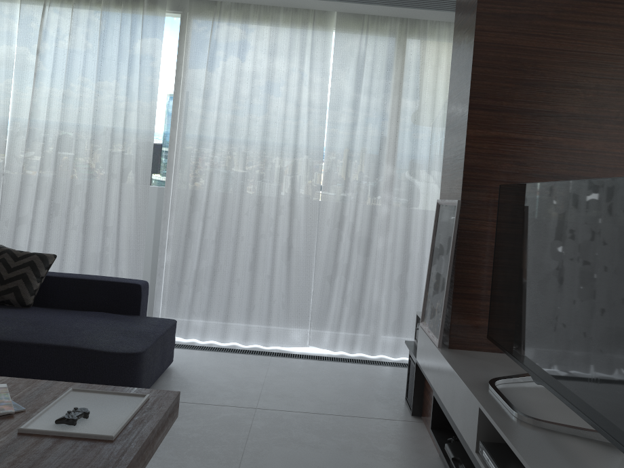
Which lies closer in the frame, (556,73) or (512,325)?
(512,325)

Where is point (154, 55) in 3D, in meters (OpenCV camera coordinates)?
(-1.20, -1.36, 4.48)

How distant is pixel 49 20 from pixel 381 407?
3.66 m

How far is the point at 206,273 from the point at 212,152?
2.99 ft

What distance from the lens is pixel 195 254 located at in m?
4.57

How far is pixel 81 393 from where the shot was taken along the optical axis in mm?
2344

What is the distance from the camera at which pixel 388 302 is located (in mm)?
4580

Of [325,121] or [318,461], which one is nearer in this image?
[318,461]

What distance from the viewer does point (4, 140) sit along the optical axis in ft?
14.9

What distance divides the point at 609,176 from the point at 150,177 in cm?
317

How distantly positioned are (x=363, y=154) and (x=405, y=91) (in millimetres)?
582

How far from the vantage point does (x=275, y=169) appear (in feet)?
14.8

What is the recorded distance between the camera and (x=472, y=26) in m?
2.82

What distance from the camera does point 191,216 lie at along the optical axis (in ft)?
14.7

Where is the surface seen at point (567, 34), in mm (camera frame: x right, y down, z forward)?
(1214, -948, 2757)

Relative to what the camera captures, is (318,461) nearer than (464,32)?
Yes

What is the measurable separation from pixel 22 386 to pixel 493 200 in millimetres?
2145

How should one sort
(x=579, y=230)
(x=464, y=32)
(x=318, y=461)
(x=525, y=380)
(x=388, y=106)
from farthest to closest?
(x=388, y=106) → (x=464, y=32) → (x=318, y=461) → (x=525, y=380) → (x=579, y=230)

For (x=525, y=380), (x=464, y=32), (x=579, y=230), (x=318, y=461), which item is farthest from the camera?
(x=464, y=32)

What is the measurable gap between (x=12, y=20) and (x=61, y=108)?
78 centimetres

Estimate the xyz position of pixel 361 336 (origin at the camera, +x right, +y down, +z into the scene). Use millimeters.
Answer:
(377, 770, 4581)

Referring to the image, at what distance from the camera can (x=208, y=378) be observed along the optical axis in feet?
12.3

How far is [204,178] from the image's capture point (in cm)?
453
